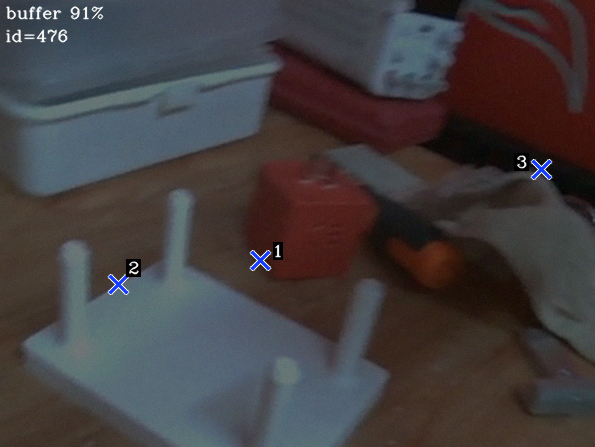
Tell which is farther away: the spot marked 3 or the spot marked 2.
spot marked 3
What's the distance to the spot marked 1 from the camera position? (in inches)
18.4
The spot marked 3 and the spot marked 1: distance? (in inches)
14.1
